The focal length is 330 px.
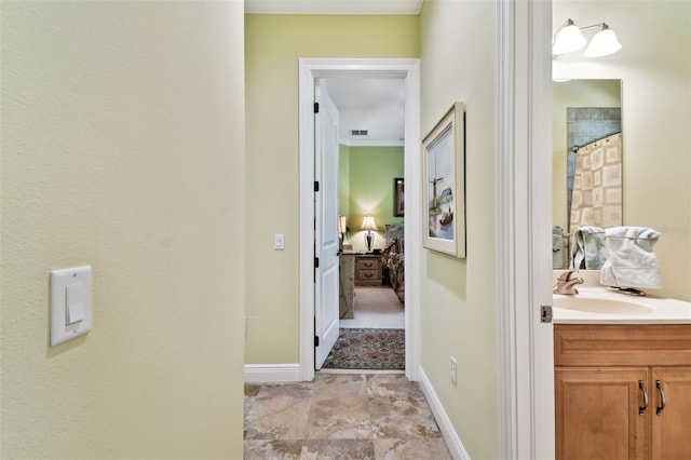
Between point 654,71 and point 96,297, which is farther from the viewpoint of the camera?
point 654,71

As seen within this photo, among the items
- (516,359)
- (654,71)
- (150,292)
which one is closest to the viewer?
(150,292)

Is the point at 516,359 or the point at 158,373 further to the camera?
the point at 516,359

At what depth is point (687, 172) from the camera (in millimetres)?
1693

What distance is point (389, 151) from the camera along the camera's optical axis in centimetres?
670

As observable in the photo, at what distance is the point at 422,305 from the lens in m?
2.42

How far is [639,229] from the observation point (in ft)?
5.71

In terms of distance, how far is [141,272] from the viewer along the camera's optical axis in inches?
26.5

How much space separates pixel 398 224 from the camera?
667 cm

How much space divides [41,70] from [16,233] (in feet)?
0.73

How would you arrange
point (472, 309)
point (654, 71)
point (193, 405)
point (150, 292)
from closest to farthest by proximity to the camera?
point (150, 292) < point (193, 405) < point (472, 309) < point (654, 71)

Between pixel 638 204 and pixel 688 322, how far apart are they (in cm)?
82

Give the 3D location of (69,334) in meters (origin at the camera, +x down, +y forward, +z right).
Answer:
(0.15, 0.50, -0.41)

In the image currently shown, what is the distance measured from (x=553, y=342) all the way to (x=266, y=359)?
1980 mm

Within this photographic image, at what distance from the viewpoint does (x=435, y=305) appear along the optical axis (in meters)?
2.08

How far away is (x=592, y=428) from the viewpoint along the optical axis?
128 centimetres

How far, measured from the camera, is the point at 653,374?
1296 millimetres

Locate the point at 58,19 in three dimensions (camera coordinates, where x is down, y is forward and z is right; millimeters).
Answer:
(-301, 479, -412)

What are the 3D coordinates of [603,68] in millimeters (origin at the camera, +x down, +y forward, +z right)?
(-942, 1948, 1502)

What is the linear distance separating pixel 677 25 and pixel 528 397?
207cm

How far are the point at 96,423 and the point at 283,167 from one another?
2136mm

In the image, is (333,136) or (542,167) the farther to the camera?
(333,136)

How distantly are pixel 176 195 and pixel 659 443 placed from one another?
189cm
